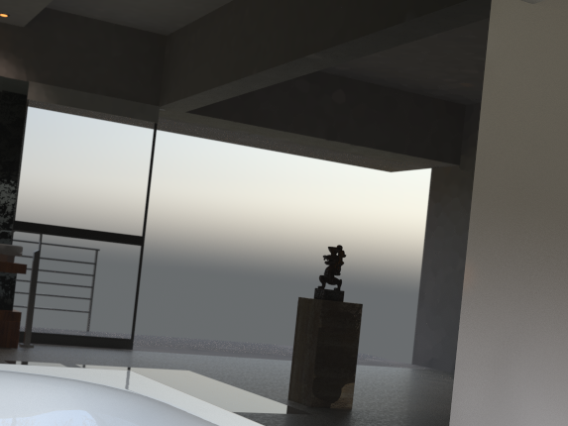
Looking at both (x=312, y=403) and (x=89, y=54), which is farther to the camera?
(x=312, y=403)

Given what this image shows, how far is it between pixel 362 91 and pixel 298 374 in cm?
132

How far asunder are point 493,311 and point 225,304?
1.48 m

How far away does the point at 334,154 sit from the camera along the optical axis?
3.99 meters

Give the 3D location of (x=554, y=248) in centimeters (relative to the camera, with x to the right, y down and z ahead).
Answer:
(139, 18, 466)

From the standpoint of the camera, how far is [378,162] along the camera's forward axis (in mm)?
4112

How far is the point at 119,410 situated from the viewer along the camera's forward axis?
70.3 inches

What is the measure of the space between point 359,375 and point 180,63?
5.31ft

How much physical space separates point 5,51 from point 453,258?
230 cm

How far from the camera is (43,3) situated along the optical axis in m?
3.35

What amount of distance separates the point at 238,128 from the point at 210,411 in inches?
85.2

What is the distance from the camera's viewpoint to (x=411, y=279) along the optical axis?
420cm

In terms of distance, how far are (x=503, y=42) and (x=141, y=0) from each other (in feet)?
6.27

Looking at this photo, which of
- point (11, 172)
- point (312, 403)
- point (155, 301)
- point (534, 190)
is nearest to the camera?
point (11, 172)

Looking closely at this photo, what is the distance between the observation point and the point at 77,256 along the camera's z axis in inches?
134

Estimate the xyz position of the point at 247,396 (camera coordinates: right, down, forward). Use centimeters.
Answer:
(-16, 79, 375)

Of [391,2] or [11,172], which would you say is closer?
[11,172]

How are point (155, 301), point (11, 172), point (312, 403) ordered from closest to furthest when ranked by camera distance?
point (11, 172) < point (155, 301) < point (312, 403)

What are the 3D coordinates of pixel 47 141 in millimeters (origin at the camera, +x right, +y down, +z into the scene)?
(-912, -278, 3344)

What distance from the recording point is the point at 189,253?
11.9 ft

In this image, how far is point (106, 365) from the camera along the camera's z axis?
344 cm

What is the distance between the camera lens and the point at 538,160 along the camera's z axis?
4.61 m

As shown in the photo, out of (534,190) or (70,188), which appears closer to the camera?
(70,188)
